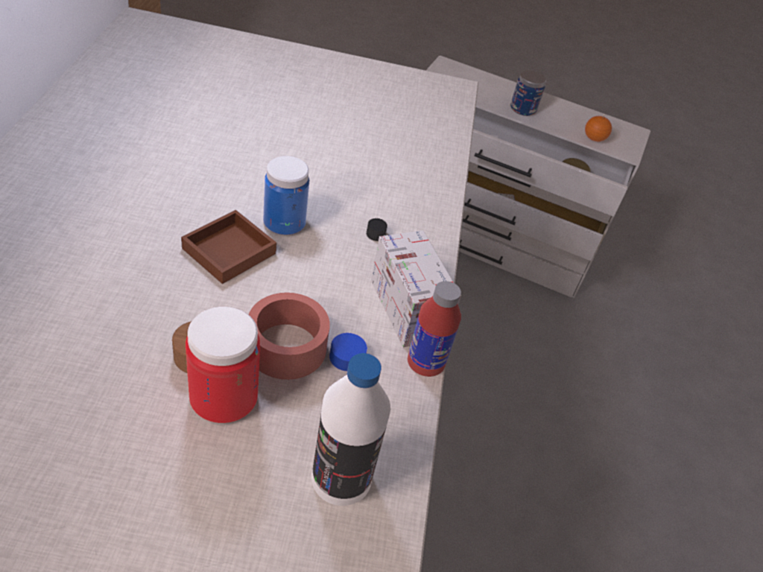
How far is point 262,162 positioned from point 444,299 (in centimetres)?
47.6

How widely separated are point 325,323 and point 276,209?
0.704 ft

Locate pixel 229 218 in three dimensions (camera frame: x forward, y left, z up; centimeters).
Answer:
(103.9, 21.6, 9.6)

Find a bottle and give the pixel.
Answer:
[435,331]

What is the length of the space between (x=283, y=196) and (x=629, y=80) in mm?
2977

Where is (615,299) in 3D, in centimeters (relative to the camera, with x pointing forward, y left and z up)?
(242.7, -77.6, -4.3)

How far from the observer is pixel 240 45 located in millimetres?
1411

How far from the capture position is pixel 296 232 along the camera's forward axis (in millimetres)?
1064

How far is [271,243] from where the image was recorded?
100.8cm

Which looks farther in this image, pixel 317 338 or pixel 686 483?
pixel 686 483

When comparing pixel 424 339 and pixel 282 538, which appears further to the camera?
pixel 424 339

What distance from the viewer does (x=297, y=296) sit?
35.88 inches

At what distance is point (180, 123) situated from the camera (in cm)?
120.8

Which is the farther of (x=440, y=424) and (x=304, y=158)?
(x=440, y=424)

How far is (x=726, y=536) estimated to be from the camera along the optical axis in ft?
6.124

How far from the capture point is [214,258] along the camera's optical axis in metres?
1.000

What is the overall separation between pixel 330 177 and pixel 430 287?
34.4 cm

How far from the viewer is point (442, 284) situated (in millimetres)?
844
